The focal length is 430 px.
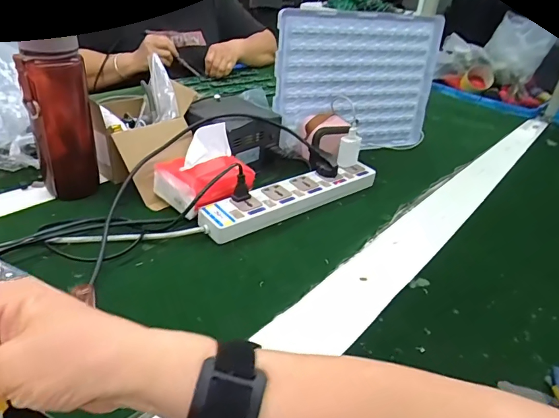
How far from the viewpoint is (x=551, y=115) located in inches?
43.44

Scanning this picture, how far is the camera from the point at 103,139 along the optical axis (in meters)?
0.633

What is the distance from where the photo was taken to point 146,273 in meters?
0.509

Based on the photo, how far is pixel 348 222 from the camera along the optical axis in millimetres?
637

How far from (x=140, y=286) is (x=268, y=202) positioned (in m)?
0.212

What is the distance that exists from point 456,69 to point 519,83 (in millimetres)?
176

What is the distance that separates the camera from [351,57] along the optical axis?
2.566 ft

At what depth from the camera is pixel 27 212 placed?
58.9cm

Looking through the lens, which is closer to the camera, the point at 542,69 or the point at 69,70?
the point at 69,70

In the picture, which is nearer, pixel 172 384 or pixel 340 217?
pixel 172 384

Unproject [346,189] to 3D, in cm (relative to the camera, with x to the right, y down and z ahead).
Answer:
(10.8, -3.1, 69.1)

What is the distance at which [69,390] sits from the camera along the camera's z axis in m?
0.214

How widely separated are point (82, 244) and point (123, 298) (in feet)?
0.386

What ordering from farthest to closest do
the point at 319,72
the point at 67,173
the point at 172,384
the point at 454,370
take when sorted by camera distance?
1. the point at 319,72
2. the point at 67,173
3. the point at 454,370
4. the point at 172,384

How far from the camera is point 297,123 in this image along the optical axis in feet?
2.499

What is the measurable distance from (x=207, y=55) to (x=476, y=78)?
2.567ft

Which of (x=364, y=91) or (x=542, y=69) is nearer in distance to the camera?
(x=364, y=91)

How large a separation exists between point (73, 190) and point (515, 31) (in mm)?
1158

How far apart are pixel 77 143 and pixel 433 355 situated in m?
0.527

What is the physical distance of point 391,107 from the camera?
85.8cm

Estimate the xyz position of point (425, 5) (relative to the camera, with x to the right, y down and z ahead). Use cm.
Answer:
(42.7, -59.6, 125.1)

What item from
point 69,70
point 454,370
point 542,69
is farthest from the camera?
point 542,69

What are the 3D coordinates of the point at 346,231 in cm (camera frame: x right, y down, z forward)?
(9.6, 3.3, 61.7)
